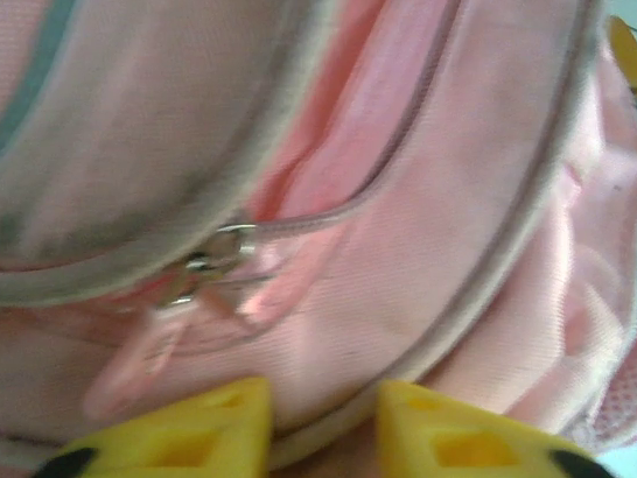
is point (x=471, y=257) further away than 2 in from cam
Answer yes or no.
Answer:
yes
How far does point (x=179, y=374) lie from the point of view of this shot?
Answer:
about 9.7 cm
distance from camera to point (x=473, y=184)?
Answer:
about 11.0 cm
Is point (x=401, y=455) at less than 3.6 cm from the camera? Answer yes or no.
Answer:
no
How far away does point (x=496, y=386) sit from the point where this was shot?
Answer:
about 10.1 cm
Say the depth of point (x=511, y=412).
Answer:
about 10.5 cm
